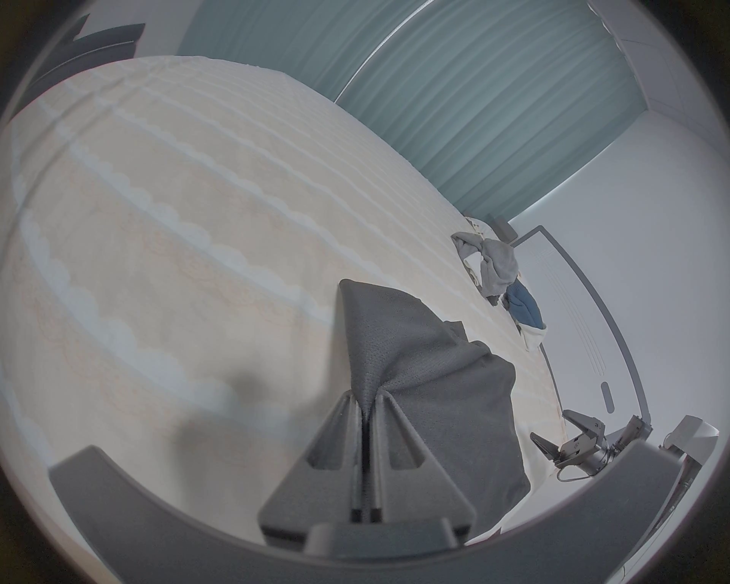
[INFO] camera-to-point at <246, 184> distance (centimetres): 15
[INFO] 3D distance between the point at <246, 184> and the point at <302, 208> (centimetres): 6
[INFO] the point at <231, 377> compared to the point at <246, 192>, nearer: point at <231, 377>
